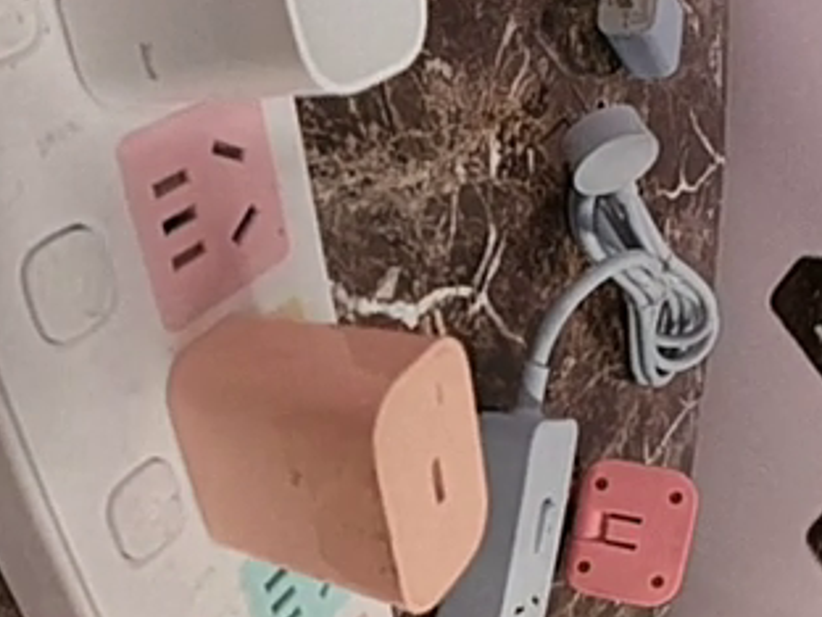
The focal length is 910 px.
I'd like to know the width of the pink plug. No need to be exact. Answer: 2 inches or so.
